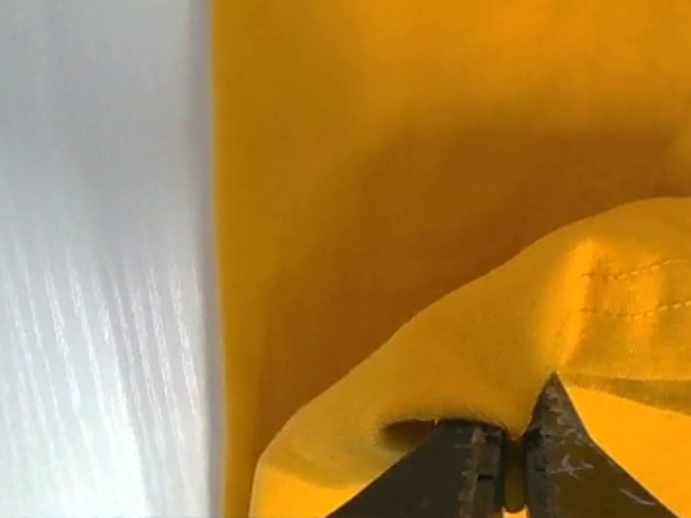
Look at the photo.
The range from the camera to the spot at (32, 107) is 6.9 inches.
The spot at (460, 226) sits 7.7 inches from the camera.
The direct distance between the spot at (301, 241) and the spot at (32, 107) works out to 2.3 inches.
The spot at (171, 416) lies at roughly 8.1 inches from the camera.
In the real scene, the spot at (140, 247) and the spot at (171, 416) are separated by 1.7 inches, point to point.
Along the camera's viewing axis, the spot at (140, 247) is 7.4 inches out.
